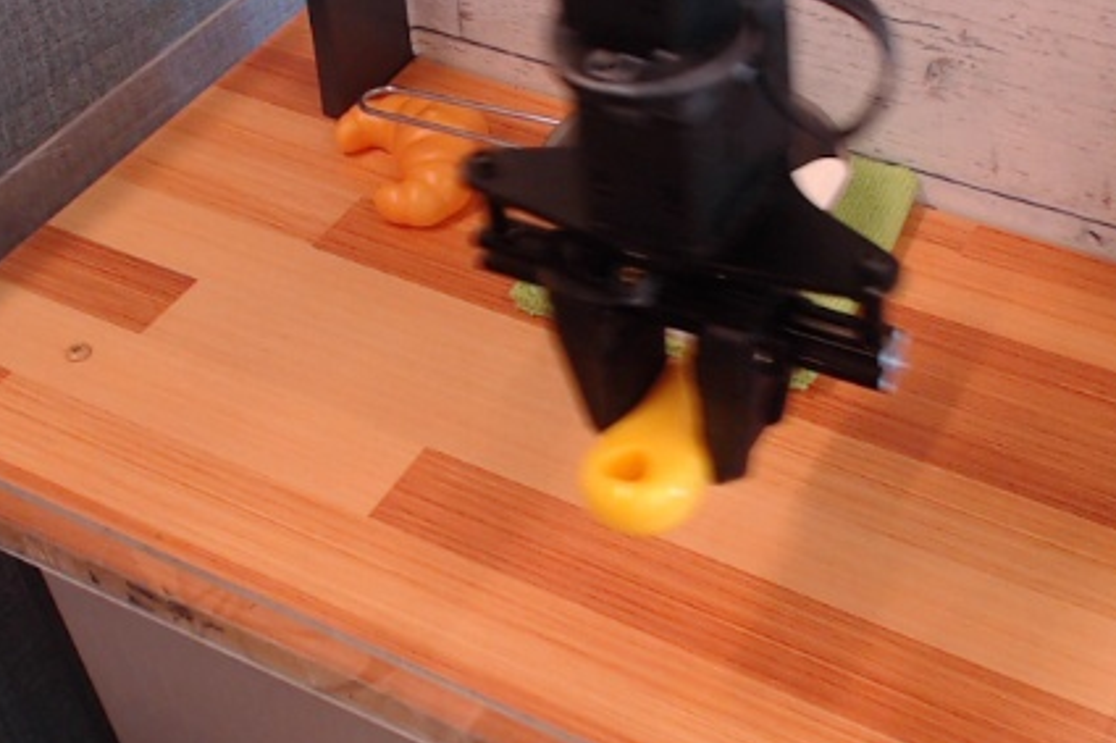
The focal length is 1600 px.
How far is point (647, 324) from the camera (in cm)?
38.0
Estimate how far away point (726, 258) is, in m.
0.33
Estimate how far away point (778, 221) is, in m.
0.34
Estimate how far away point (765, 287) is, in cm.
33.7
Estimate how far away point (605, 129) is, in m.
0.32
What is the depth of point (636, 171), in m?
0.32
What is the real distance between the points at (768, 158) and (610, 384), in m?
0.07
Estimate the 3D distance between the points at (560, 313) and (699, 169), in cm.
5.9
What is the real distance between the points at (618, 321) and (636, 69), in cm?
8.0
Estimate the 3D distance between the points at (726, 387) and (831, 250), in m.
0.04
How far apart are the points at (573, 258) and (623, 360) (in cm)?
3.1
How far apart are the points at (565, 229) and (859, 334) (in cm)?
7.2
